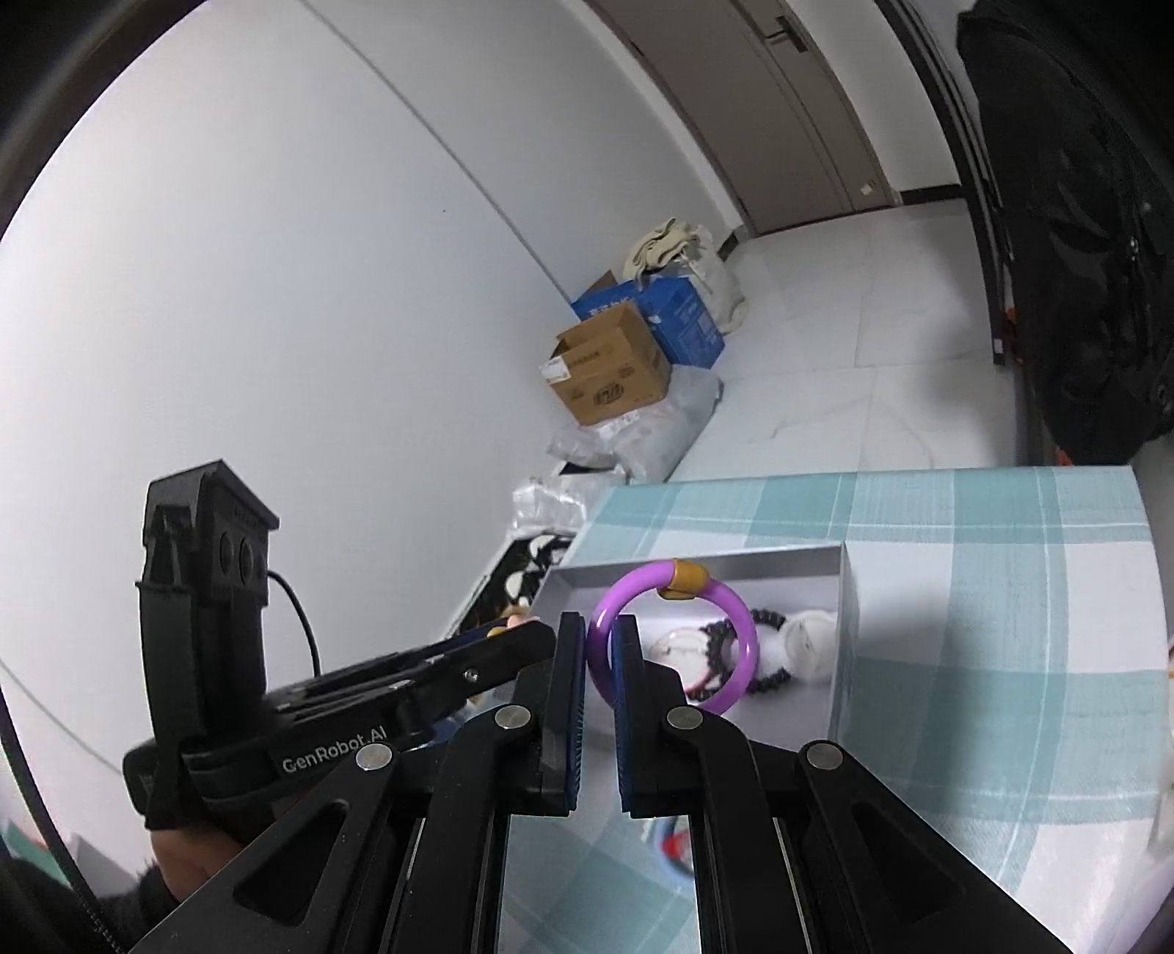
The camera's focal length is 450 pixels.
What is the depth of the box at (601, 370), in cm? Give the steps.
Real span ≈ 28.8 cm
Edges: (559, 396), (655, 340)
Span in the image = sqrt((655 - 559)^2 + (396 - 340)^2) = 111 px
Distance = focal length * real span / span in the image = 450 * 28.8 / 111 = 116.8 cm
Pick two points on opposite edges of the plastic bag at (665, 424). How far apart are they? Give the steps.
Real span ≈ 40.0 cm
Edges: (590, 467), (719, 395)
Span in the image = sqrt((719 - 590)^2 + (467 - 395)^2) = 148 px
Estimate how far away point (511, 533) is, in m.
1.172
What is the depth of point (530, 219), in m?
1.163
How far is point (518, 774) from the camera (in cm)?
6.8
